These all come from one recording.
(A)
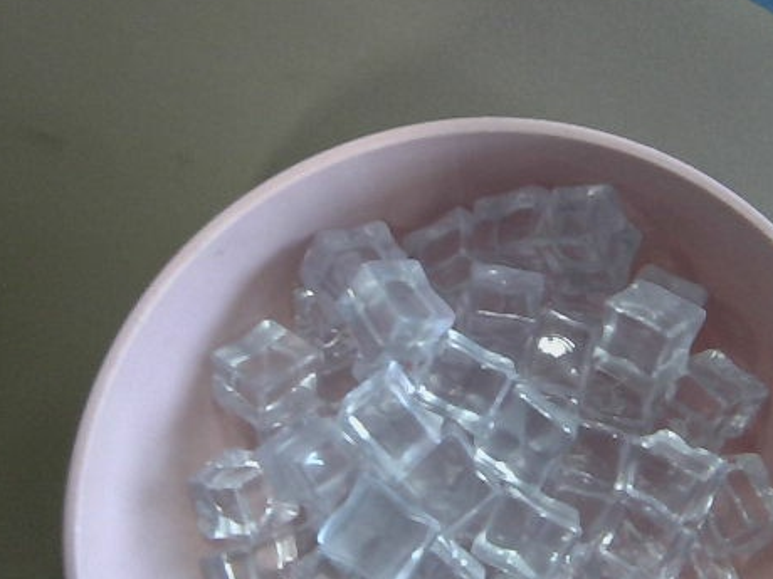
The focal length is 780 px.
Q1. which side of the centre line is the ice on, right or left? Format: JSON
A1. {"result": "left"}

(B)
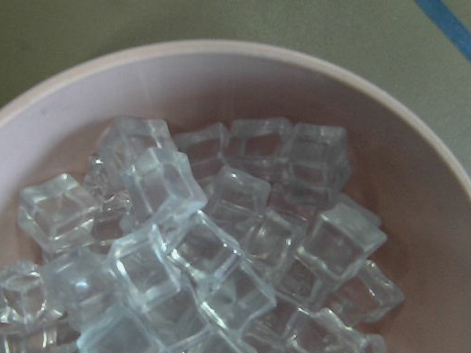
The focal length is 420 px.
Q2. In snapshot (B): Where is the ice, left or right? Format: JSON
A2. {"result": "left"}

